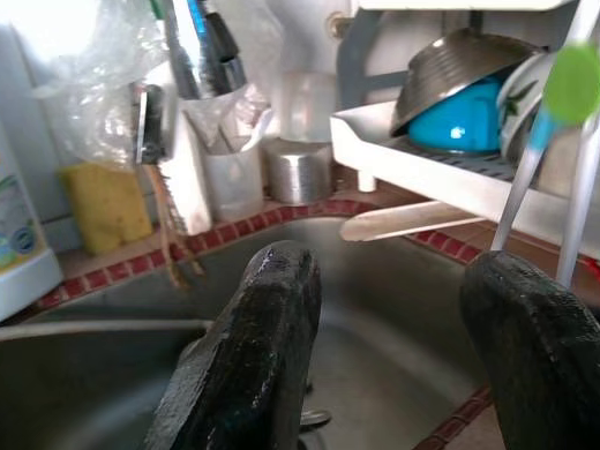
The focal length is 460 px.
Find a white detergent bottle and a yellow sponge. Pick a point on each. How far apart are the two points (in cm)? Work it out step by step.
White detergent bottle: at (22, 268), depth: about 38.5 cm
Yellow sponge: at (106, 201), depth: about 46.6 cm
Difference in the image plane: about 6.7 cm
Depth difference = 46.6 - 38.5 = 8.1 cm
Distance = sqrt(difference in the image plane^2 + depth difference^2) = sqrt(6.7^2 + 8.1^2) = 10.5 cm
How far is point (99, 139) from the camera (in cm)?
41.2
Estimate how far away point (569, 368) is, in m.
0.06
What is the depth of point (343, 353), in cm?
56.7
